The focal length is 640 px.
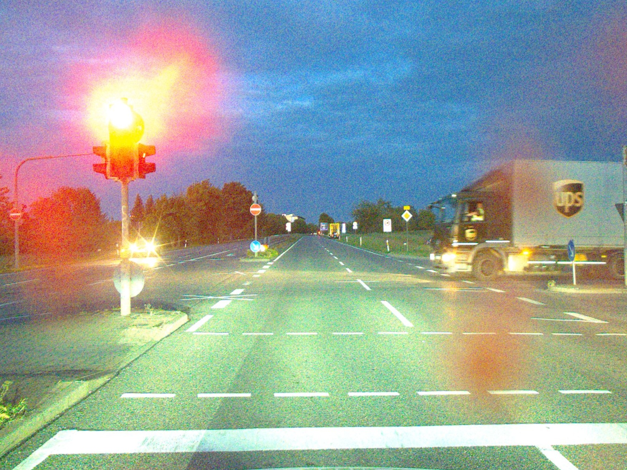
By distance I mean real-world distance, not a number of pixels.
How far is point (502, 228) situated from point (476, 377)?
15.9m

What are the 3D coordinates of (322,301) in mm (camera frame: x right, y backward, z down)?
(194, -14275, 1427)

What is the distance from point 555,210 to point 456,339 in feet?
47.2

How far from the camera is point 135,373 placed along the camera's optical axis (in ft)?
23.2

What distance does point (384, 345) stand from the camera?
8.81 m

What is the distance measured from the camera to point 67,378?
6.30 m

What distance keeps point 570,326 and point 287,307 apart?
218 inches

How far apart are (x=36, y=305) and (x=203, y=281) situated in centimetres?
708

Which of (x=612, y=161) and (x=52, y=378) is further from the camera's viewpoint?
(x=612, y=161)

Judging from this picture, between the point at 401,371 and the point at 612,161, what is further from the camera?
the point at 612,161

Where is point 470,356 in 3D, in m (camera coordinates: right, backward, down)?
(2.00, -8.09, 1.46)

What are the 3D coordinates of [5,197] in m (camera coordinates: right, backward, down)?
(-19.67, -40.92, -2.29)

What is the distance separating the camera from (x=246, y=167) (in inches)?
1371

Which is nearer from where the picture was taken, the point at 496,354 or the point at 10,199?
the point at 496,354

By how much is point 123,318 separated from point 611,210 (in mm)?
17895

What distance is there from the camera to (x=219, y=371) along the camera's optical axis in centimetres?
714

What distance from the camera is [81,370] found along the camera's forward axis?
699 cm

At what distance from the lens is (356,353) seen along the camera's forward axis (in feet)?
26.8

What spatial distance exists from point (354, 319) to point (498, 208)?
12039 mm

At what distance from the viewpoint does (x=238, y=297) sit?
15.5 meters

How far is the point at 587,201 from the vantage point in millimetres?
22025

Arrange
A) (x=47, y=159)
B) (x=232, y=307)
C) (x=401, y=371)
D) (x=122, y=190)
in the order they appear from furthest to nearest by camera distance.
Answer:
(x=47, y=159)
(x=232, y=307)
(x=122, y=190)
(x=401, y=371)

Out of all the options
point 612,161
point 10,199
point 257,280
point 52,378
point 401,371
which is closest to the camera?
point 52,378
